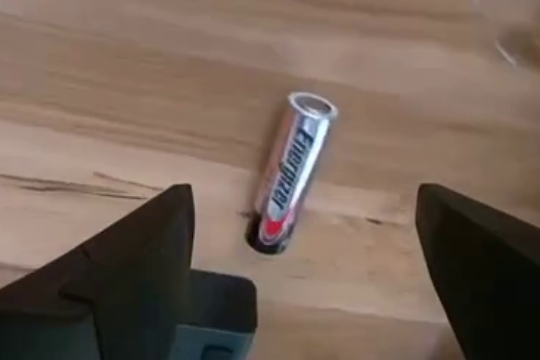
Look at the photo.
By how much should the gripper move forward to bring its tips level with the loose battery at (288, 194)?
approx. 3.2 centimetres
